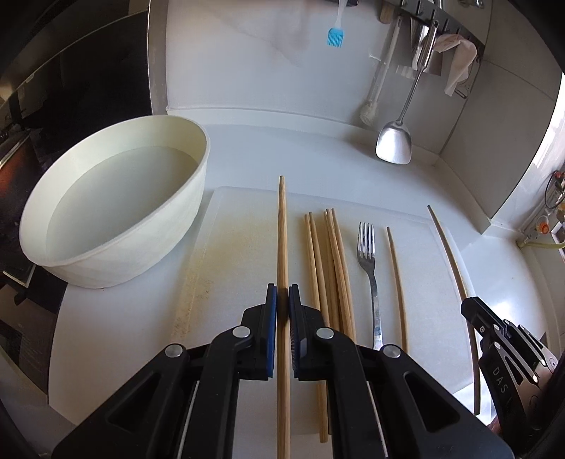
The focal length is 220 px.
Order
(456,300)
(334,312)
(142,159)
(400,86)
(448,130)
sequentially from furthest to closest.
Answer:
1. (448,130)
2. (400,86)
3. (142,159)
4. (456,300)
5. (334,312)

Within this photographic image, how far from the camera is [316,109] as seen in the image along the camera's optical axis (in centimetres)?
43.0

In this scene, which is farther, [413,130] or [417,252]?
[413,130]

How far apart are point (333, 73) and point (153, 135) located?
1.241 feet

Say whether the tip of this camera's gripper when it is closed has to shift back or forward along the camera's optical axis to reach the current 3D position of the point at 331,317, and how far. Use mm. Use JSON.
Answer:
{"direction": "forward", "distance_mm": 58}

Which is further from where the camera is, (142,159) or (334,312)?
(142,159)

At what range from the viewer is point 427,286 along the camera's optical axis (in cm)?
22.6

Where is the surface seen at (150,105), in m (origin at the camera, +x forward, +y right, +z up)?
(0.317, -0.264, 0.263)

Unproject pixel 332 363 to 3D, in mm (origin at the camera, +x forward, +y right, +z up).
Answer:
(60, 16, -41)

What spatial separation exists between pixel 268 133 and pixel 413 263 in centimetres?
36.9

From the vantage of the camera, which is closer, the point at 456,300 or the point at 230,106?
the point at 456,300

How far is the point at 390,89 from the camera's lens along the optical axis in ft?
1.207

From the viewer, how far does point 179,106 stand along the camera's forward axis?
1.303 ft

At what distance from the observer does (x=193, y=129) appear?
26.2 cm

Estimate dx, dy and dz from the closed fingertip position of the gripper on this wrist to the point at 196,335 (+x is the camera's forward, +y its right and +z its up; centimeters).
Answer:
(3.2, -7.4, -5.1)

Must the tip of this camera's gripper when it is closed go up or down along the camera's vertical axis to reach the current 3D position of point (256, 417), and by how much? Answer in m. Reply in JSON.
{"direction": "down", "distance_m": 0.108}

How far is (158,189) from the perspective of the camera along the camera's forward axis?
24.7 cm

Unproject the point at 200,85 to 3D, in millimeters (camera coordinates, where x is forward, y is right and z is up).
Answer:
(367, -180, 331)

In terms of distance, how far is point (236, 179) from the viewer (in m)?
0.306

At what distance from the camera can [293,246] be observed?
236mm

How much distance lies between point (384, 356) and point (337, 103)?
1.649 ft

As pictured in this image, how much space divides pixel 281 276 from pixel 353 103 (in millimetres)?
466

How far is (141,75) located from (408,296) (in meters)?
0.561

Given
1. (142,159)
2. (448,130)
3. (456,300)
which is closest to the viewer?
(456,300)

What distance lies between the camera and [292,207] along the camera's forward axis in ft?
0.902

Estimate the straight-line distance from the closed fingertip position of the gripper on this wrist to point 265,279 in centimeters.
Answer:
7.8

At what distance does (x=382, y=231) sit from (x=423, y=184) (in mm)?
264
